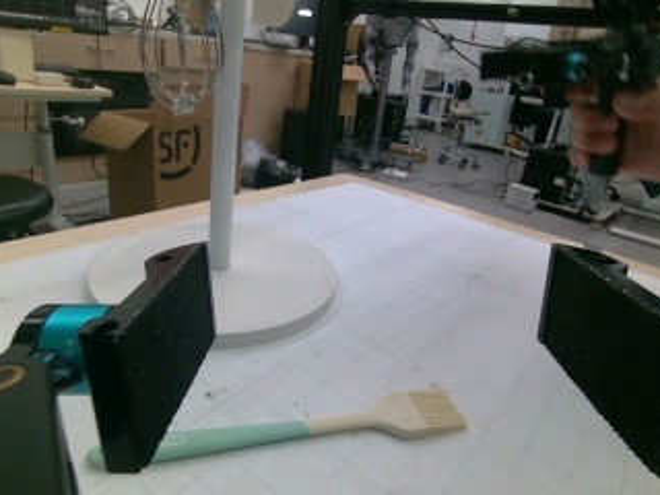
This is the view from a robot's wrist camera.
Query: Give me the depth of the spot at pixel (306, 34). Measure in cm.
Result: Depth: 340.3 centimeters.
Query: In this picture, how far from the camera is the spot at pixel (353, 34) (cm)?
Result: 343.4 centimeters from the camera.
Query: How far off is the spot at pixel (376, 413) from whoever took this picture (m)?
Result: 0.261 meters, roughly.
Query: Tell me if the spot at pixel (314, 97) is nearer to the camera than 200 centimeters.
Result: Yep
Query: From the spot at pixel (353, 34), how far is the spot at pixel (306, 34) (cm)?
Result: Around 36.5 centimeters, point to point.
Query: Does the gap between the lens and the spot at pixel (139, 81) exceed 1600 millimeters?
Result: Yep
